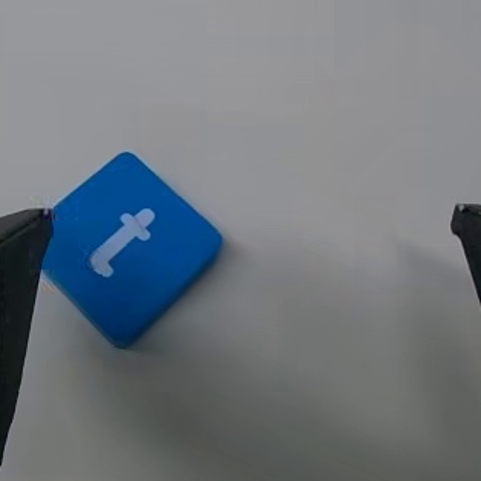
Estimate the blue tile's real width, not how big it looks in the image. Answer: About 3.1cm
